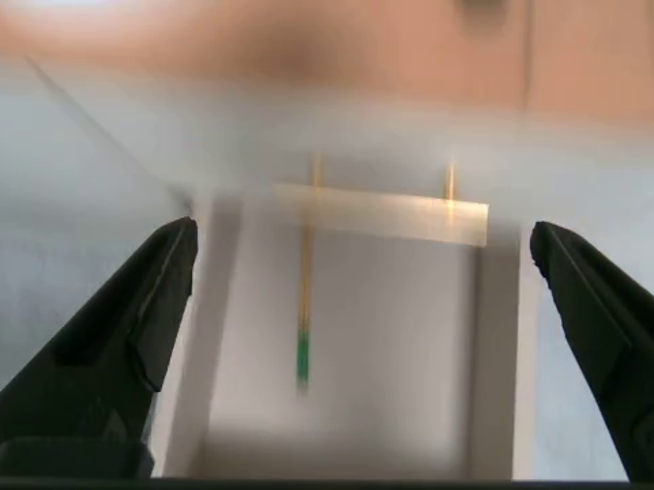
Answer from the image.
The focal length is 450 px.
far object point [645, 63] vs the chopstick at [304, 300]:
the chopstick at [304, 300]
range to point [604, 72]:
22.9 cm
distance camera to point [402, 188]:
34.8 cm
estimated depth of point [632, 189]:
31.9 cm
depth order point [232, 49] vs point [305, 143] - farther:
point [305, 143]
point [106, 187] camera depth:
42.2 cm
